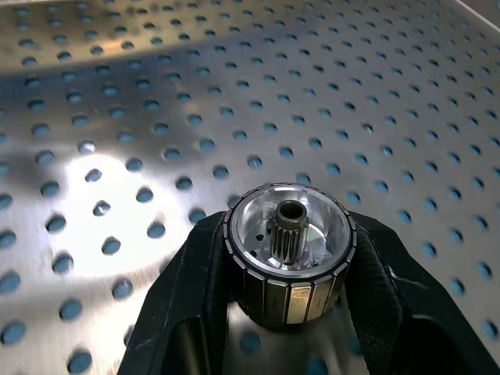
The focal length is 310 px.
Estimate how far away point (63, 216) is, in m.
0.11
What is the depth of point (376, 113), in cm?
15.9
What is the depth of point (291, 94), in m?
0.16
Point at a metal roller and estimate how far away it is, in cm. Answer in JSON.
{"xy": [289, 250], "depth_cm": 7.8}
